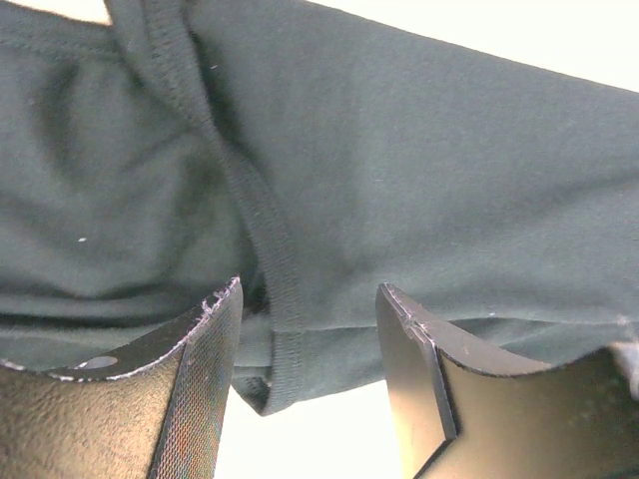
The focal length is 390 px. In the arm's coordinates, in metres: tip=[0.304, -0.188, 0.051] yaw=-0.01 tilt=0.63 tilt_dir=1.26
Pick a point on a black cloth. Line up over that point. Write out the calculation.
Black cloth: at (322, 154)
Spot straight below the gripper: (297, 261)
Error right in the image: about 0.014 m
Error up in the image: about 0.048 m
Image right, in the arm's axes = (cos(yaw), sin(yaw)) = (cos(-0.01), sin(-0.01)) = (1.000, -0.010)
Image up, in the arm's axes = (-sin(yaw), cos(yaw)) = (0.010, 1.000)
Move = error right * image right + error up * image up = 0.014 * (1.000, -0.010) + 0.048 * (0.010, 1.000) = (0.014, 0.048) m
Goal = tip + move = (0.304, -0.188) + (0.014, 0.048) = (0.318, -0.140) m
Length of the move = sqrt(0.014^2 + 0.048^2) = 0.050 m
Lined up before the move (within 0.02 m)? 0.050 >= 0.02, so no
